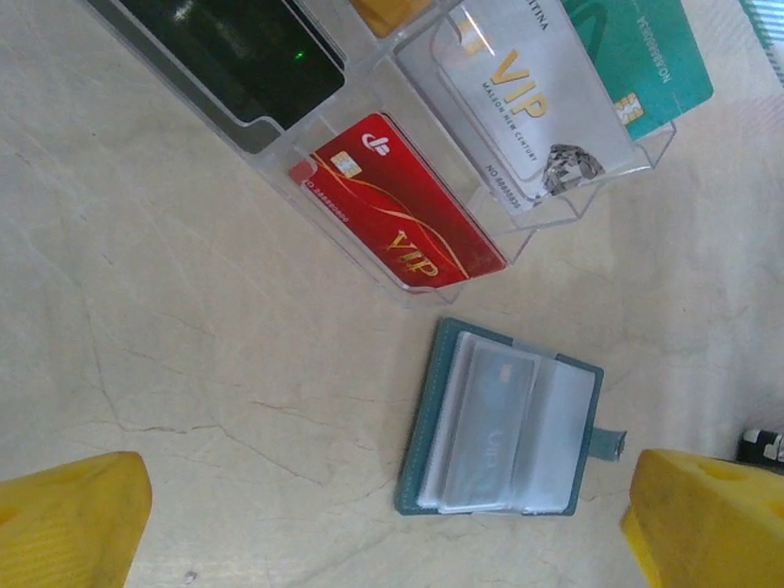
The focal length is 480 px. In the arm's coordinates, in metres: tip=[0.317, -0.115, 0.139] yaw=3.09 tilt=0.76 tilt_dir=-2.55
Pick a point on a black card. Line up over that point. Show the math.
Black card: at (233, 48)
Where the gripper would land: (203, 378)
Error right in the picture ≈ 0.002 m
Error up in the picture ≈ 0.116 m
Picture right, in the arm's axes = (cos(yaw), sin(yaw)) = (cos(3.09), sin(3.09)) = (-0.999, 0.052)
Picture up, in the arm's axes = (-sin(yaw), cos(yaw)) = (-0.052, -0.999)
Move = error right × picture right + error up × picture up = 0.002 × (-0.999, 0.052) + 0.116 × (-0.052, -0.999) = (-0.008, -0.116) m
New position = tip + move = (0.317, -0.115) + (-0.008, -0.116) = (0.309, -0.231) m
Distance to move = √((-0.008)² + (-0.116)²) = 0.116 m
Lined up already (within 0.02 m)? 0.116 ≥ 0.02, so no
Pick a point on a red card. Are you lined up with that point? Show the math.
Red card: at (398, 221)
Where the gripper would land: (203, 378)
Error right in the picture ≈ 0.072 m
Error up in the picture ≈ 0.064 m
Picture right, in the arm's axes = (cos(yaw), sin(yaw)) = (cos(3.09), sin(3.09)) = (-0.999, 0.052)
Picture up, in the arm's axes = (-sin(yaw), cos(yaw)) = (-0.052, -0.999)
Move = error right × picture right + error up × picture up = 0.072 × (-0.999, 0.052) + 0.064 × (-0.052, -0.999) = (-0.075, -0.060) m
New position = tip + move = (0.317, -0.115) + (-0.075, -0.060) = (0.242, -0.175) m
Distance to move = √((-0.075)² + (-0.060)²) = 0.096 m
Lined up (within 0.02 m)? 0.096 ≥ 0.02, so no
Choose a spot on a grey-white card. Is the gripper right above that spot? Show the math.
Grey-white card: at (521, 92)
Where the gripper would land: (203, 378)
Error right in the picture ≈ 0.092 m
Error up in the picture ≈ 0.107 m
Picture right, in the arm's axes = (cos(yaw), sin(yaw)) = (cos(3.09), sin(3.09)) = (-0.999, 0.052)
Picture up, in the arm's axes = (-sin(yaw), cos(yaw)) = (-0.052, -0.999)
Move = error right × picture right + error up × picture up = 0.092 × (-0.999, 0.052) + 0.107 × (-0.052, -0.999) = (-0.097, -0.102) m
New position = tip + move = (0.317, -0.115) + (-0.097, -0.102) = (0.220, -0.217) m
Distance to move = √((-0.097)² + (-0.102)²) = 0.141 m
Lined up (within 0.02 m)? 0.141 ≥ 0.02, so no
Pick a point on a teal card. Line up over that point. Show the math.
Teal card: at (649, 55)
Where the gripper would land: (203, 378)
Error right in the picture ≈ 0.128 m
Error up in the picture ≈ 0.120 m
Picture right, in the arm's axes = (cos(yaw), sin(yaw)) = (cos(3.09), sin(3.09)) = (-0.999, 0.052)
Picture up, in the arm's axes = (-sin(yaw), cos(yaw)) = (-0.052, -0.999)
Move = error right × picture right + error up × picture up = 0.128 × (-0.999, 0.052) + 0.120 × (-0.052, -0.999) = (-0.134, -0.113) m
New position = tip + move = (0.317, -0.115) + (-0.134, -0.113) = (0.183, -0.228) m
Distance to move = √((-0.134)² + (-0.113)²) = 0.175 m
Lined up already (within 0.02 m)? 0.175 ≥ 0.02, so no
